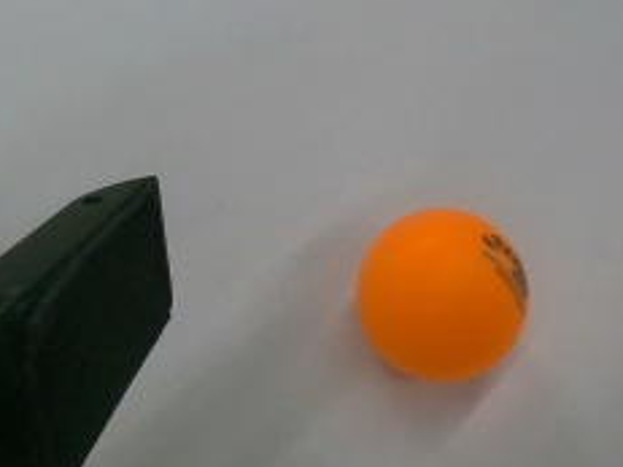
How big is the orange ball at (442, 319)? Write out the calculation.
Actual size ~ 3.8 cm
Endpoints: (442, 211), (442, 381)
Size in pixels = 381 - 211 = 170 px
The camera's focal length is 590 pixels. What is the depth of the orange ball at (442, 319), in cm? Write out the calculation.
Distance from the camera = focal length * actual size / size in pixels = 590 * 3.8 / 170 = 13.2 cm
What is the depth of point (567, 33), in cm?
22.9
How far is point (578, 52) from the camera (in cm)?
22.5
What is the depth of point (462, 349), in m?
0.13
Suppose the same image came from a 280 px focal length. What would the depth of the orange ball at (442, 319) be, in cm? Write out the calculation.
Distance from the camera = focal length * actual size / size in pixels = 280 * 3.8 / 170 = 6.3 cm
